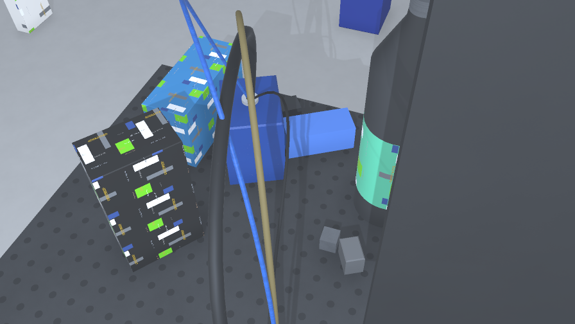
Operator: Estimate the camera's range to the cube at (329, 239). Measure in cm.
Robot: Around 66 centimeters
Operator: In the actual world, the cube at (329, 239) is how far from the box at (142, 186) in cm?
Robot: Around 23 centimeters
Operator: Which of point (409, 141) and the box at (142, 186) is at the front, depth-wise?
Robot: Point (409, 141)
